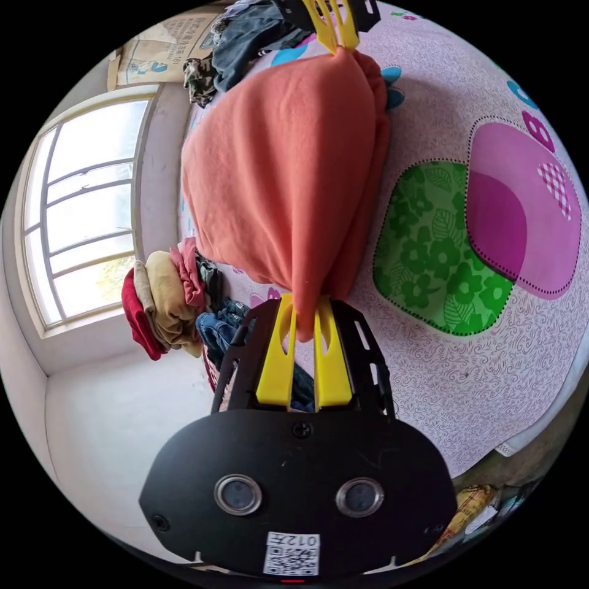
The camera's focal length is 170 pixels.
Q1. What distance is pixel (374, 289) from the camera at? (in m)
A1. 0.17

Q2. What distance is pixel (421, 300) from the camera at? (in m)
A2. 0.14

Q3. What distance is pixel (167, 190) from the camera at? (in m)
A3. 1.34

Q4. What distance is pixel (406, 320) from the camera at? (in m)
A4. 0.15

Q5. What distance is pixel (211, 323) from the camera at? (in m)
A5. 0.40

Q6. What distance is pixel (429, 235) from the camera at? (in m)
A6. 0.12

